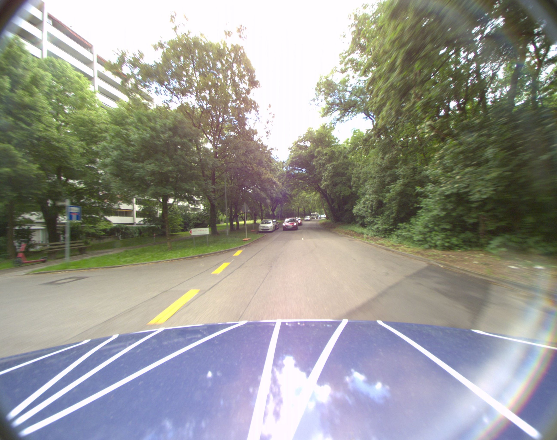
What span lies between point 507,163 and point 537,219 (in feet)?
6.36

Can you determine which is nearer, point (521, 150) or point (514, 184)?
point (514, 184)

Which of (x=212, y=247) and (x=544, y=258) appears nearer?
(x=544, y=258)

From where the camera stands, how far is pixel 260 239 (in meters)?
16.2

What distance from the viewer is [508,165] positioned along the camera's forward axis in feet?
21.3

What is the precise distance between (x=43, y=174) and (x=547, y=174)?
21.1 m

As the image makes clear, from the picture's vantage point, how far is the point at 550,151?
563cm

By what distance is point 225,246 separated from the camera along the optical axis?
13101 millimetres

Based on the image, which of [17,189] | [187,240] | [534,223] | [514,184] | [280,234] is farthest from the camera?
[280,234]

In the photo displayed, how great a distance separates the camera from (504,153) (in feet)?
20.1

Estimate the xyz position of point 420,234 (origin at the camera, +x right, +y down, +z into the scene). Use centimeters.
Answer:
(615, 53, 851)

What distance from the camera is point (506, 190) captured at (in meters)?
6.60

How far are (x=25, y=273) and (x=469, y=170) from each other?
17.6 metres

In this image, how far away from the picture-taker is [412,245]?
9.72m

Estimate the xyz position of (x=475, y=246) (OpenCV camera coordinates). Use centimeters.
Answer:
(735, 91, 735)

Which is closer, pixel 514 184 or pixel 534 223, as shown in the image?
pixel 514 184

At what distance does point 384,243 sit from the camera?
1165cm

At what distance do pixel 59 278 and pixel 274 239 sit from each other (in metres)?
11.7

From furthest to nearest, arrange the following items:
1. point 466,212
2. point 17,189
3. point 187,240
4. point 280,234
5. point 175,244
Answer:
point 280,234 → point 187,240 → point 175,244 → point 17,189 → point 466,212

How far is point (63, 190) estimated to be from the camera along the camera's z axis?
1248 cm

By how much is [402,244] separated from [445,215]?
2755mm

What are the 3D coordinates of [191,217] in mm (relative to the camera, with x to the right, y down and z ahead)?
(-18840, -1089, 41999)

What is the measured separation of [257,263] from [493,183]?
25.4 feet
